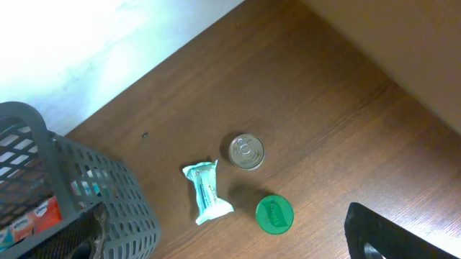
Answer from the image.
Let me know if the basket at (50,167) or the teal packet at (215,207) is nearer to the fingertips. Tell me briefly.
It's the basket that's closer.
